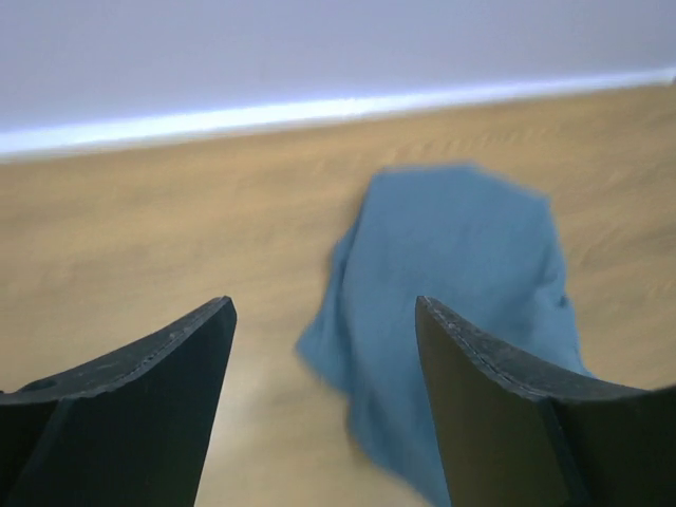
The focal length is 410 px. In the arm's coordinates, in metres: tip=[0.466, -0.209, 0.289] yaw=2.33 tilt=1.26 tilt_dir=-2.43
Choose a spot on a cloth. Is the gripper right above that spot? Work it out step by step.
Cloth: pixel (454, 235)
Spot straight below the gripper: (296, 376)
Gap right in the picture: about 0.172 m
Gap up in the picture: about 0.155 m
Picture right, in the arm's axes = (cos(yaw), sin(yaw)) = (cos(2.33), sin(2.33)) = (-0.688, 0.725)
Picture up, in the arm's axes = (-sin(yaw), cos(yaw)) = (-0.725, -0.688)
Move = gap right * picture right + gap up * picture up = 0.172 * (-0.688, 0.725) + 0.155 * (-0.725, -0.688) = (-0.231, 0.018) m
Goal = tip + move = (0.466, -0.209) + (-0.231, 0.018) = (0.235, -0.191) m
Length of the move = sqrt((-0.231)^2 + 0.018^2) = 0.232 m
Lined up (within 0.02 m)? 0.232 >= 0.02, so no
